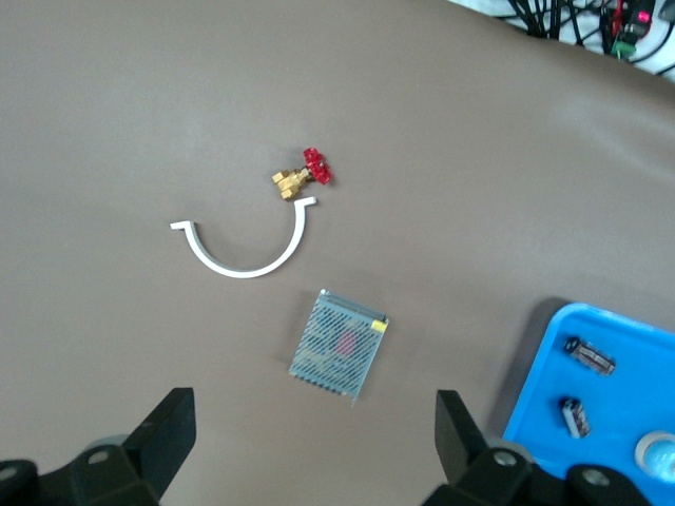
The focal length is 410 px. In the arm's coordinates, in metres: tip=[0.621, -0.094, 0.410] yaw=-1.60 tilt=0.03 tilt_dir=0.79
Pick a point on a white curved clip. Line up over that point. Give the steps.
White curved clip: at (181, 226)
Where the gripper would land: (340, 281)
Offset right in the image ~ -0.211 m
Offset up in the image ~ 0.081 m
Image right, in the arm's axes = (cos(yaw), sin(yaw)) = (cos(-1.60), sin(-1.60)) = (-0.029, -1.000)
Image up, in the arm's axes = (-sin(yaw), cos(yaw)) = (1.000, -0.029)
Move = offset right * image right + offset up * image up = -0.211 * (-0.029, -1.000) + 0.081 * (1.000, -0.029) = (0.087, 0.209) m
Target = tip + move = (0.621, -0.094) + (0.087, 0.209) = (0.708, 0.115) m
Distance to move = sqrt(0.087**2 + 0.209**2) = 0.226 m
Already lined up (within 0.02 m)? 0.226 >= 0.02, so no
